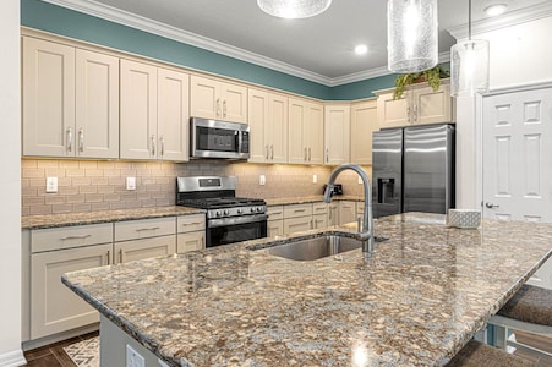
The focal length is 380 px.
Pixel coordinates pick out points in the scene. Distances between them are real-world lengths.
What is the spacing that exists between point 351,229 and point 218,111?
2470mm

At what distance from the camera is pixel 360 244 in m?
1.95

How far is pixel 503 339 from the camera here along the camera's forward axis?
2006mm

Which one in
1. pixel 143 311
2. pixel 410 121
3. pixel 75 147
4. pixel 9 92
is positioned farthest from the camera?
pixel 410 121

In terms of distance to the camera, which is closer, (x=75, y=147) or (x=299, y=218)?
(x=75, y=147)

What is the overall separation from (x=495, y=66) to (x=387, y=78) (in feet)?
5.78

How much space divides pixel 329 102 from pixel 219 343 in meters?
5.02

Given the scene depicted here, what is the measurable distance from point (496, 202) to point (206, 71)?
128 inches

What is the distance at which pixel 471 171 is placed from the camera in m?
3.71

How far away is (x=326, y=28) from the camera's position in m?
3.88

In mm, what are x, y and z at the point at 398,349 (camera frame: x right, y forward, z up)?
(236, 727, -316)

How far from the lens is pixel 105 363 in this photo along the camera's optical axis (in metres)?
1.41

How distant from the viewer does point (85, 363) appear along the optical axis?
2.61 m

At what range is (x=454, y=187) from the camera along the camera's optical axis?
3.86 metres

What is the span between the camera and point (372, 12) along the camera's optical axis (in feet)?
11.4

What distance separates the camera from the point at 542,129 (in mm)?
3283

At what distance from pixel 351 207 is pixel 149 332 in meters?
4.45

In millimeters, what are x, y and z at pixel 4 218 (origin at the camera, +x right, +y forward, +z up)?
(-1690, 2462, -213)

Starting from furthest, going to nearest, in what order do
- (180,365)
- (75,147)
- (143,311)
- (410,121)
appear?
(410,121)
(75,147)
(143,311)
(180,365)

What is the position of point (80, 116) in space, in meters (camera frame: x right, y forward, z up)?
(-1.61, 3.21, 0.56)

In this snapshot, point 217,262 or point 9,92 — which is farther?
point 9,92

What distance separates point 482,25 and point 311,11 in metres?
3.02
